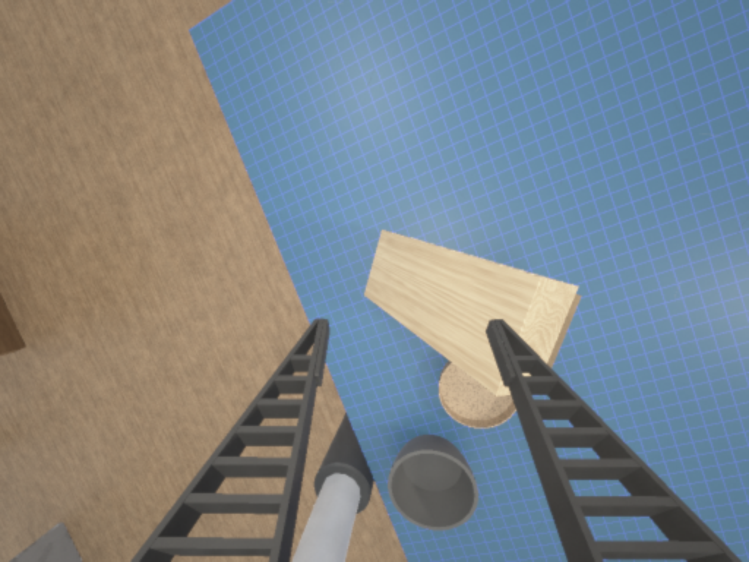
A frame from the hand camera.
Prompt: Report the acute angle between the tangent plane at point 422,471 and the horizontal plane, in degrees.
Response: 0°

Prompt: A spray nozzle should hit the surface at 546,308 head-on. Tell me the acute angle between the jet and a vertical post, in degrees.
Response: 39°

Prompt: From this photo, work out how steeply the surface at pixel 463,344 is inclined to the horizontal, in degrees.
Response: 51°

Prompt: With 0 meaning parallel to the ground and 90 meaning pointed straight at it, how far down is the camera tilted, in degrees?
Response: 77°

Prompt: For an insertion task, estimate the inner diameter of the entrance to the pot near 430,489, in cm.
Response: 10.8 cm

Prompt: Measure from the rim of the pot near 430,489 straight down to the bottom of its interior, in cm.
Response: 4.6 cm

